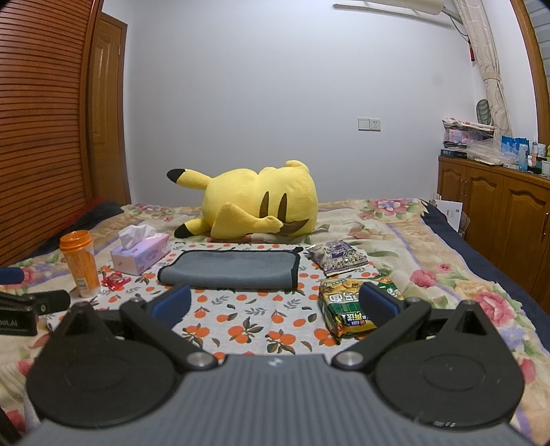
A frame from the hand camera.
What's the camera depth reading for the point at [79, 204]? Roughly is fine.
89 centimeters
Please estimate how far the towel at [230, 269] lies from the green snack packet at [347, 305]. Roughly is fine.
29 centimeters
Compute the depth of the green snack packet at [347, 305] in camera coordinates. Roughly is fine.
38 centimeters
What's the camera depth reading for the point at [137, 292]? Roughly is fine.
48 centimeters
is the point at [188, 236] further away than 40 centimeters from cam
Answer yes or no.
yes
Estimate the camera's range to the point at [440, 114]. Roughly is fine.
156 centimeters
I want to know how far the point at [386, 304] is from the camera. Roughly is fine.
10 centimeters
